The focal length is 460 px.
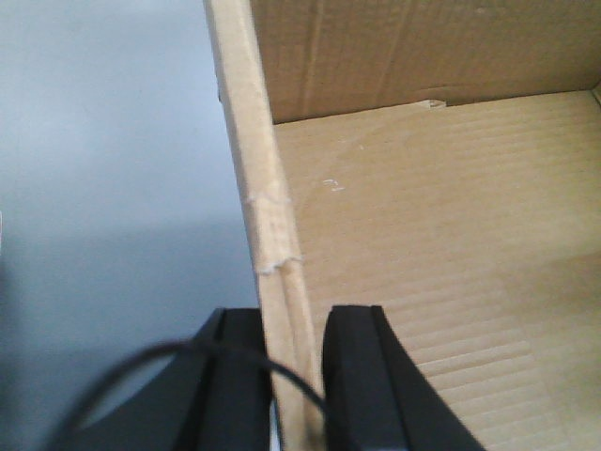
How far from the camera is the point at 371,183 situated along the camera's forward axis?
328mm

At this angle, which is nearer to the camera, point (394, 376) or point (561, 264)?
point (394, 376)

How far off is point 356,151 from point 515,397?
7.27 inches

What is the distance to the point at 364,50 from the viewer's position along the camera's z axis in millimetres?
293

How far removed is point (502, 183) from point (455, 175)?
0.113 feet

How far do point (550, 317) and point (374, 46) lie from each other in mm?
206

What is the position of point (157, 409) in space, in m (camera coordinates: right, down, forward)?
(-0.021, 0.032, 0.073)

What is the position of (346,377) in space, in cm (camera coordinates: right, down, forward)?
(1.0, 3.1, 8.3)

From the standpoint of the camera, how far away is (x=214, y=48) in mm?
113

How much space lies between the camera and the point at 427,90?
1.136 ft

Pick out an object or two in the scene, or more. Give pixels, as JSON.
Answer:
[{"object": "black cable", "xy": [132, 360]}]

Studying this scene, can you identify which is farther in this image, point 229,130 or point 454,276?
point 454,276

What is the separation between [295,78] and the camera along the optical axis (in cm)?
30.3

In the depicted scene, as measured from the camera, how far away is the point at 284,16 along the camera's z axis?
0.836ft

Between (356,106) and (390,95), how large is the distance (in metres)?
0.026

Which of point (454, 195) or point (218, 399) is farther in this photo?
point (454, 195)

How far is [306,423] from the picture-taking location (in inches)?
3.31

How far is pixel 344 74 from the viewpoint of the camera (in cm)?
30.9
